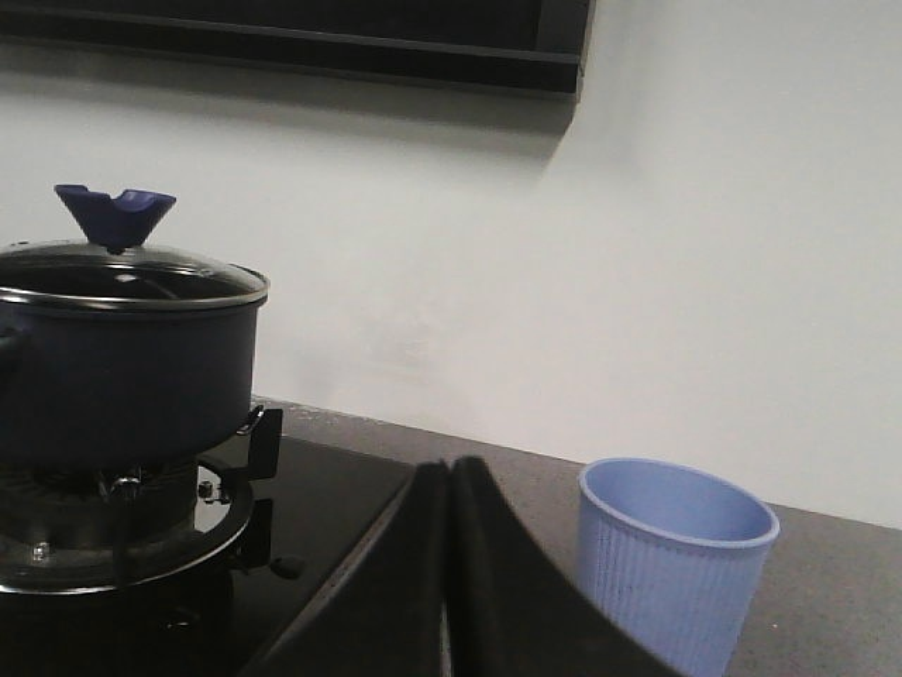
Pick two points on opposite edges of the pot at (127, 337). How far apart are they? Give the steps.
Physical size ≈ 15.3 cm
Edge pixels: (134, 191), (134, 464)
Size in the image = 464 − 191 = 273 px
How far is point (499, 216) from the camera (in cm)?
61.1
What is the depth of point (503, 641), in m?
0.06
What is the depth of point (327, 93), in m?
0.63
